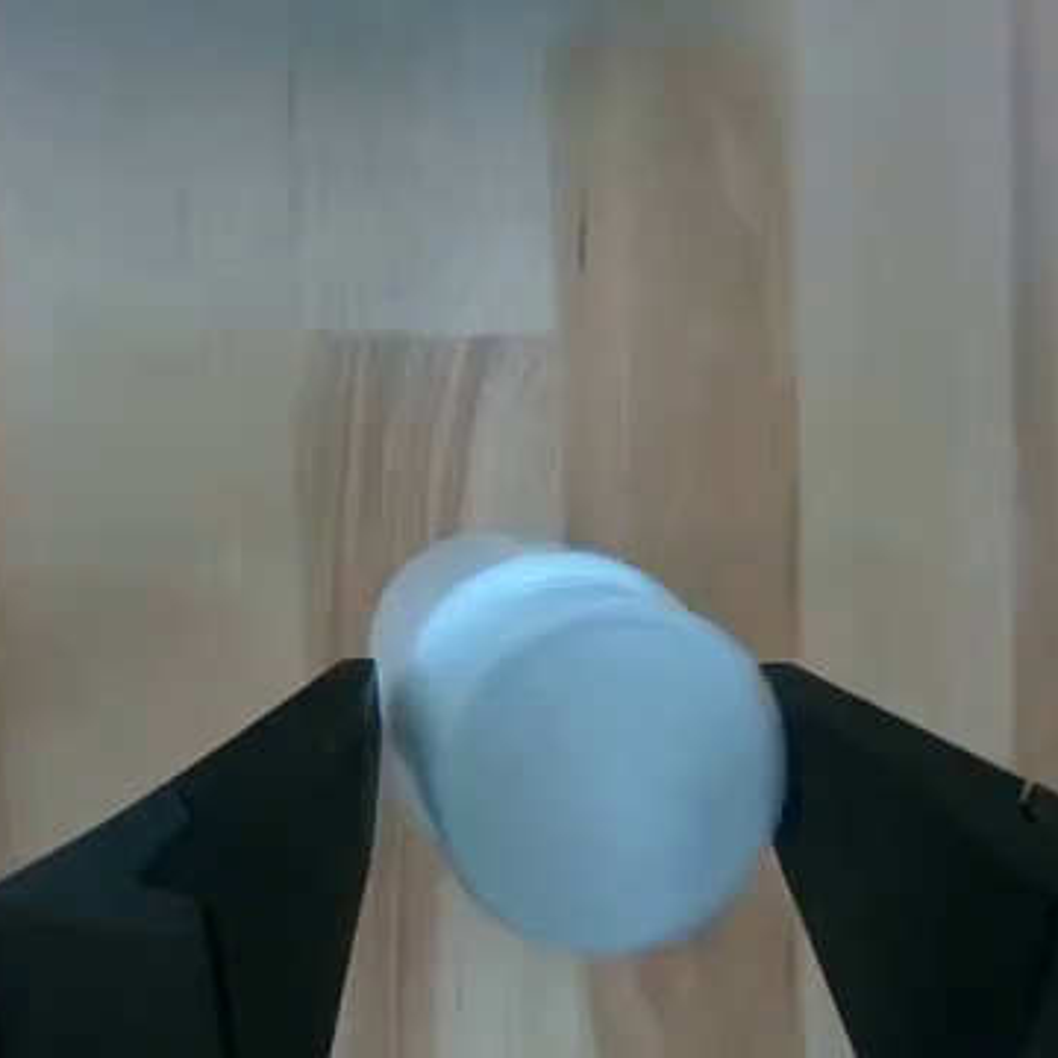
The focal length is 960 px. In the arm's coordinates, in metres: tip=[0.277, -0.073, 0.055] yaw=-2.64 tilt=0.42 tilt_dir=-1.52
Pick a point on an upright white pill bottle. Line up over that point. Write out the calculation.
Upright white pill bottle: at (565, 750)
Going straight down, the gripper lands at: (572, 703)
Error right in the image ~ -0.006 m
Error up in the image ~ -0.001 m
Image right, in the arm's axes = (cos(yaw), sin(yaw)) = (cos(-2.64), sin(-2.64)) = (-0.877, -0.481)
Image up, in the arm's axes = (-sin(yaw), cos(yaw)) = (0.481, -0.877)
Move = error right * image right + error up * image up = -0.006 * (-0.877, -0.481) + (-0.001) * (0.481, -0.877) = (0.005, 0.004) m
Target = tip + move = (0.277, -0.073) + (0.005, 0.004) = (0.282, -0.069) m
Length of the move = sqrt(0.005**2 + 0.004**2) = 0.006 m
Lined up before the move (within 0.02 m)? 0.006 < 0.02, so yes
